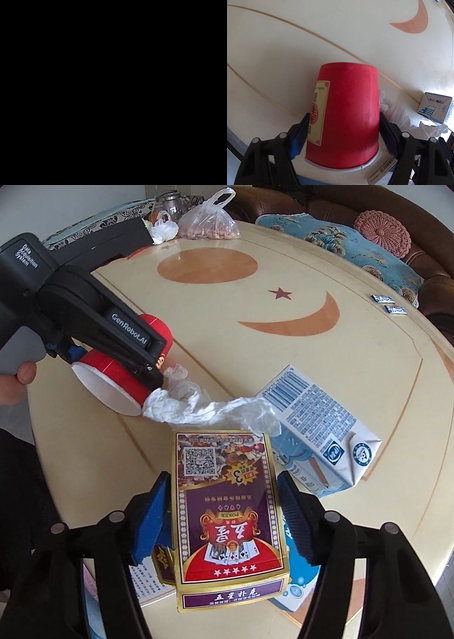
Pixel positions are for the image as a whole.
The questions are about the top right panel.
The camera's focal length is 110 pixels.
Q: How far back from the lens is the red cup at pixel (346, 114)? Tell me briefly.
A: Close to 3.0 inches.
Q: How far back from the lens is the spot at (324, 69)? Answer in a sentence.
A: The depth is 3.3 inches.
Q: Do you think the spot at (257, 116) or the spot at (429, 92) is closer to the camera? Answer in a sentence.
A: Pretty sure it's the spot at (257, 116).
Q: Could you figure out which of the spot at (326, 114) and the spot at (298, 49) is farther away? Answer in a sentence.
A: The spot at (298, 49) is more distant.
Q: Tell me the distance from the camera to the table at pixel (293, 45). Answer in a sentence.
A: That's 4.4 inches.
